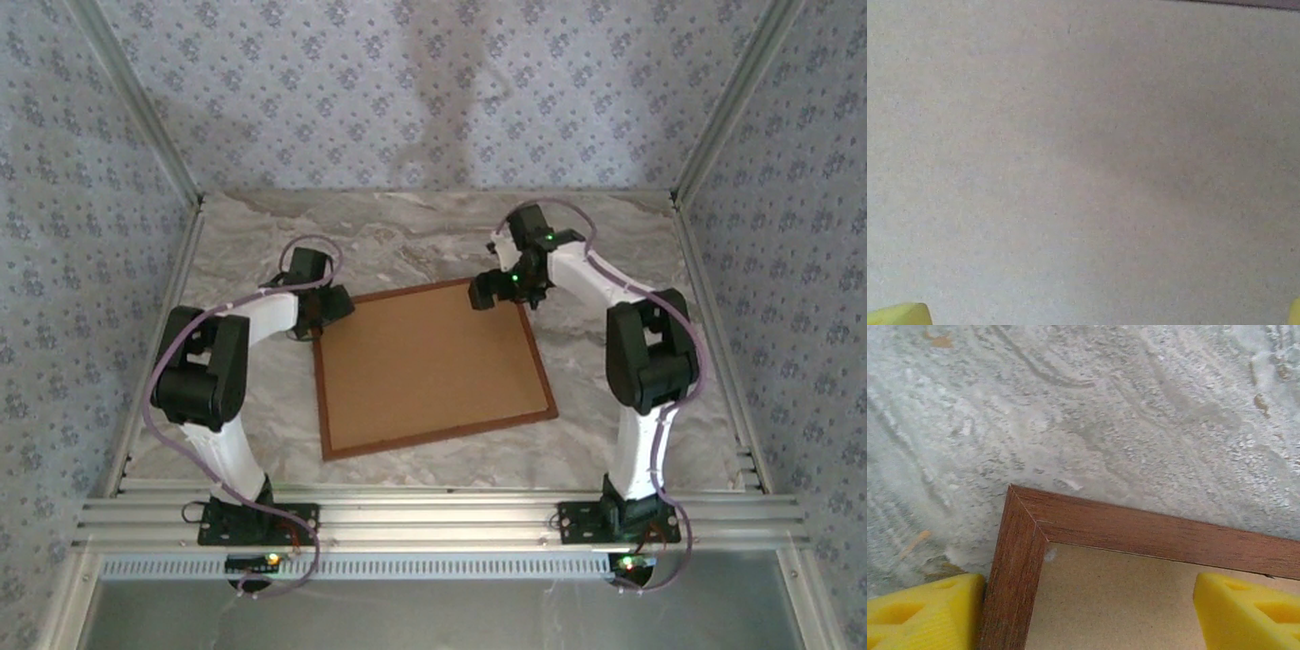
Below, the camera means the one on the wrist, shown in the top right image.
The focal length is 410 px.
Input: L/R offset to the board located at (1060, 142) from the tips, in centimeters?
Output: left: 1.8 centimeters
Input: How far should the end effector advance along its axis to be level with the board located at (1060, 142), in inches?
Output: 3.1 inches
